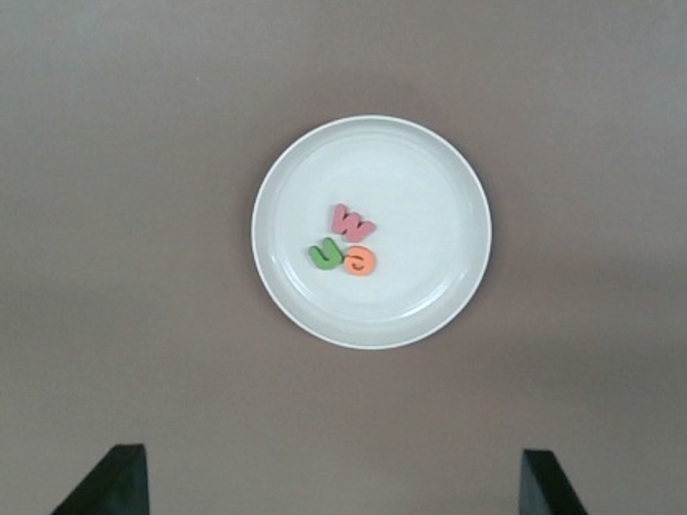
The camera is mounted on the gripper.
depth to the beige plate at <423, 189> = 53.2cm
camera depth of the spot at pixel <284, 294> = 55.2cm
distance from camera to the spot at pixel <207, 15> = 51.4cm
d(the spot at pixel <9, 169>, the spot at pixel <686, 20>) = 58.0cm
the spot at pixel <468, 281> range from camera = 53.6cm
